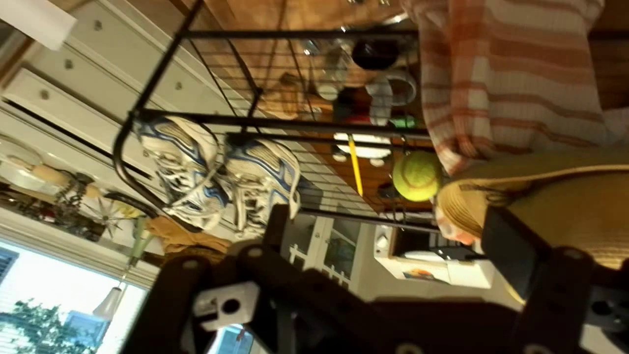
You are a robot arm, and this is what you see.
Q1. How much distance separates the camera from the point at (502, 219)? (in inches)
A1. 6 in

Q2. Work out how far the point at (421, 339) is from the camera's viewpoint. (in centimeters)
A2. 8 cm

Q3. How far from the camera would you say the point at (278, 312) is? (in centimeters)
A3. 10 cm

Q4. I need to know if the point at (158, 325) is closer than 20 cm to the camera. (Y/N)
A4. Y

